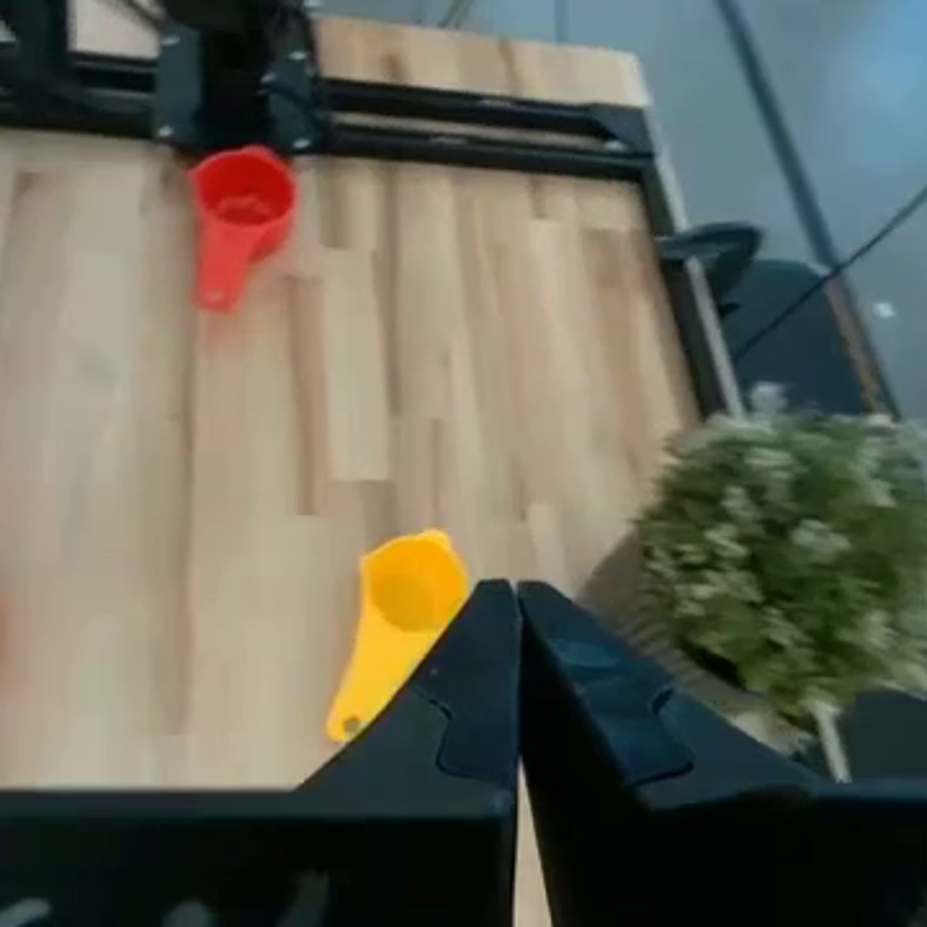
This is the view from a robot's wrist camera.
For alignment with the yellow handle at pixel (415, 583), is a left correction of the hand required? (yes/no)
yes
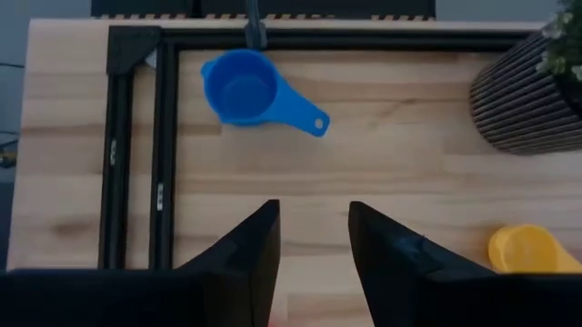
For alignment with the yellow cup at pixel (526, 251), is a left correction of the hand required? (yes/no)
no
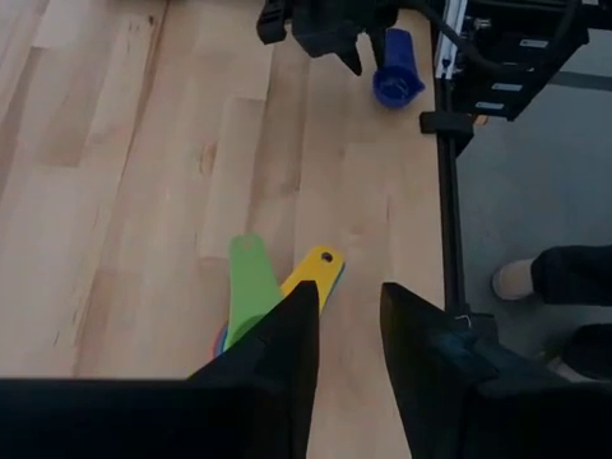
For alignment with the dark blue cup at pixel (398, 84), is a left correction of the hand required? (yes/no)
no
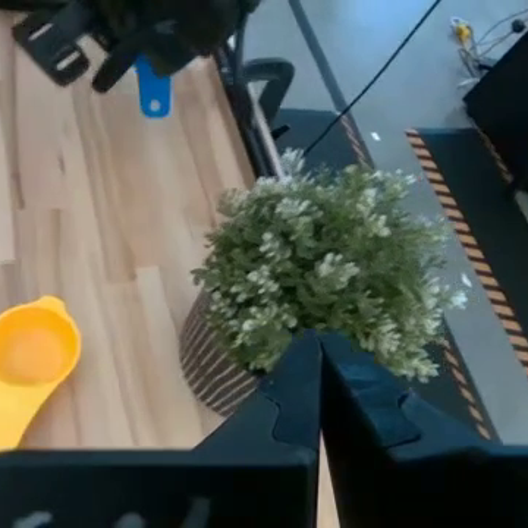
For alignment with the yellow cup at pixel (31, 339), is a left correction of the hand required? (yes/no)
yes
